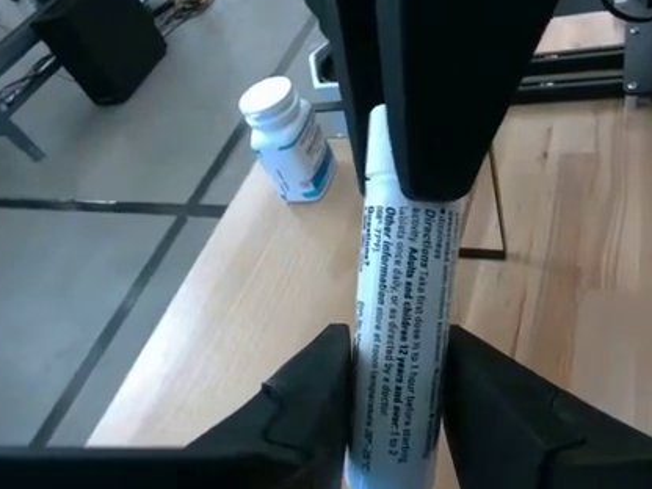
Let me know the depth of pixel (8, 191).
a: 13.41 meters b: 2.92 meters c: 6.26 meters
b: 2.92 meters
How far is pixel (306, 54) from me, looking through this camera?
a: 1.71 meters b: 7.23 meters c: 4.47 meters d: 2.76 meters
d: 2.76 meters
checking depth order, pixel (149, 107) or pixel (403, 242) nearer the camera?
a: pixel (403, 242) b: pixel (149, 107)
a: pixel (403, 242)
How far is pixel (430, 201) beyond pixel (616, 430) as seen from the camera?
a: 0.11 meters b: 0.07 meters c: 0.04 meters d: 0.03 meters
d: 0.03 meters
What's the z-distance of pixel (184, 127) from the camera?
a: 11.92 meters b: 2.69 meters c: 25.08 meters d: 5.67 meters
b: 2.69 meters
I'd like to know the distance between pixel (8, 191) and pixel (306, 54).
a: 0.38 meters b: 3.96 meters c: 1.82 meters d: 0.83 meters
c: 1.82 meters
